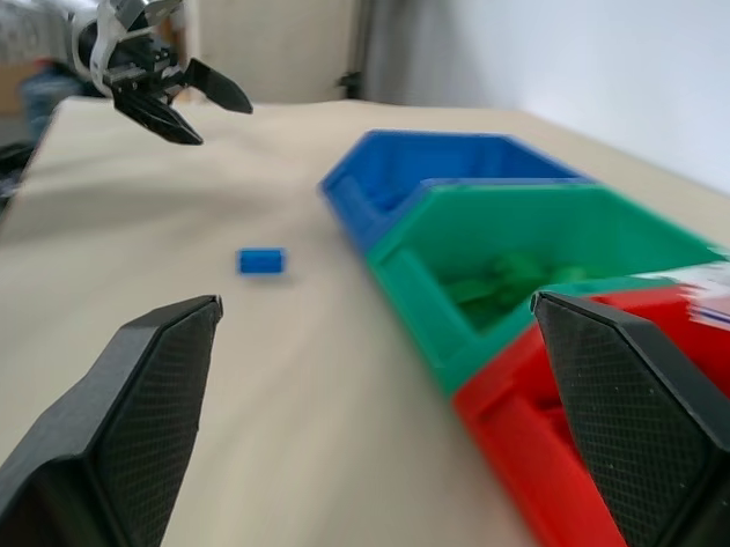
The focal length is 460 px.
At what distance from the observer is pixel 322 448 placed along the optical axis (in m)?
0.206

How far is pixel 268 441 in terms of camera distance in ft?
0.674

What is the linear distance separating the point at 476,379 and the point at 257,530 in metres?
0.107

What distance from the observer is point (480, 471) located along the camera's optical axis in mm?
202

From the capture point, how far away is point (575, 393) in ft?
0.284

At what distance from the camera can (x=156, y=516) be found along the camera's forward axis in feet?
0.222

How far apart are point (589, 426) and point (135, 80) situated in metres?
0.413

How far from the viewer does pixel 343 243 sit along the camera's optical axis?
14.40 inches

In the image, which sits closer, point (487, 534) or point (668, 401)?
point (668, 401)

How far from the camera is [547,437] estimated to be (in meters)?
0.173

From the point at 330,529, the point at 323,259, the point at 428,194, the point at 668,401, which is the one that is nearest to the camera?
the point at 668,401

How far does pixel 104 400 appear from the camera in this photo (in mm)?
60

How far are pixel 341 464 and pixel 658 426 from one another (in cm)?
15.7

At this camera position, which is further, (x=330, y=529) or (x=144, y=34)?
(x=144, y=34)

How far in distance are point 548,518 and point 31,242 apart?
354mm

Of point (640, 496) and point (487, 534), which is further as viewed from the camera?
point (487, 534)

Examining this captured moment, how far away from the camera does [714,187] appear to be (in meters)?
0.624

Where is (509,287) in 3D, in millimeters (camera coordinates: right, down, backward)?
(93, 9, -296)

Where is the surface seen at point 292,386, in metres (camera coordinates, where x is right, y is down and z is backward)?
(-0.037, 0.058, -0.234)

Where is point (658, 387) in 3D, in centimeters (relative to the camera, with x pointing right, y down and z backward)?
(4.2, 1.6, -6.5)

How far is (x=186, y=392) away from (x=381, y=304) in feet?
0.736

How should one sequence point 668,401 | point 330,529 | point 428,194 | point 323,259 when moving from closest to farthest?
point 668,401
point 330,529
point 428,194
point 323,259

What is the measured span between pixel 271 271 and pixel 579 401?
25.5cm
